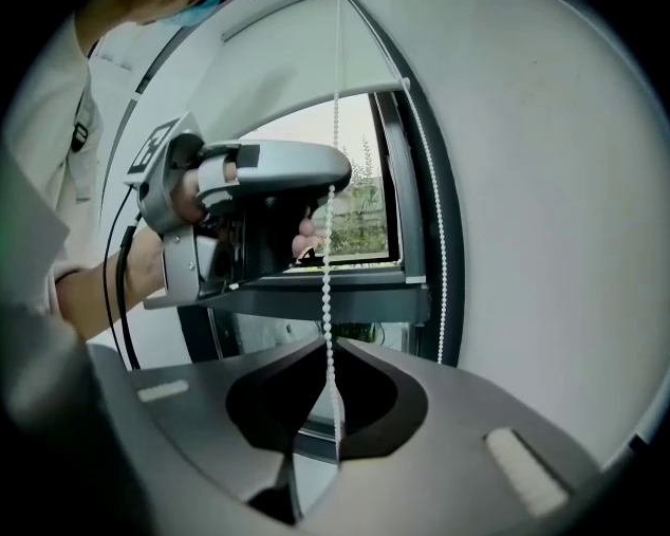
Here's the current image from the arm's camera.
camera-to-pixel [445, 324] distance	20.1 centimetres
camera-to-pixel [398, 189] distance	24.4 centimetres
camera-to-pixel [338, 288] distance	29.3 centimetres
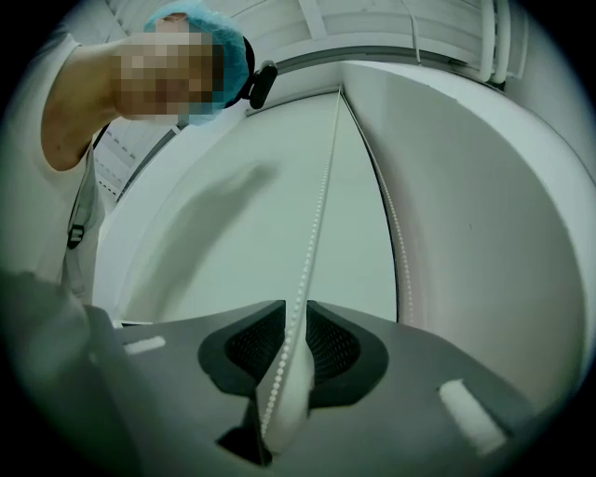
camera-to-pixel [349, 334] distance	6.0 centimetres
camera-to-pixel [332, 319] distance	7.5 centimetres
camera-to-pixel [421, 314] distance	11.3 centimetres
